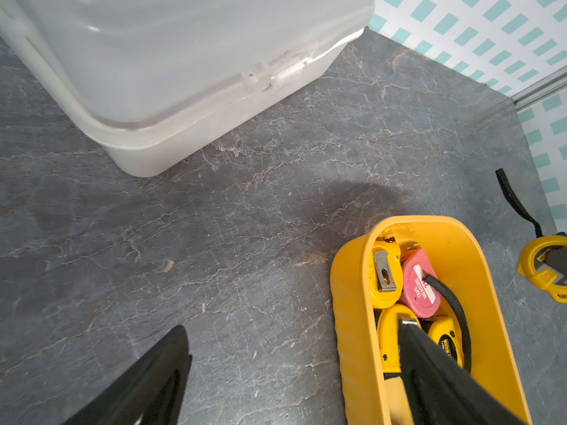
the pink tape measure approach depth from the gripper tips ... 11.7 centimetres
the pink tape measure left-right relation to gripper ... right
